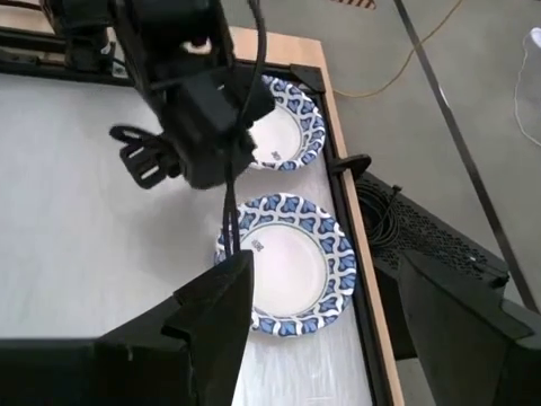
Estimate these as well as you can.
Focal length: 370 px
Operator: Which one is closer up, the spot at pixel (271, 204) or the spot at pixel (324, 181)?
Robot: the spot at pixel (271, 204)
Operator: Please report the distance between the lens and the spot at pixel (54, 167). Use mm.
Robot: about 495 millimetres
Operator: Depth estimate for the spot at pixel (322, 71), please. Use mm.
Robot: about 686 millimetres
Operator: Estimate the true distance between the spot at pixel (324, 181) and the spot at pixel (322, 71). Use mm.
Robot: about 237 millimetres
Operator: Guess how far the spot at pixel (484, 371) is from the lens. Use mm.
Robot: about 64 millimetres
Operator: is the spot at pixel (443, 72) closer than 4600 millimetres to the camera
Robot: yes
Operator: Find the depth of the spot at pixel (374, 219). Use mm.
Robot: about 866 millimetres
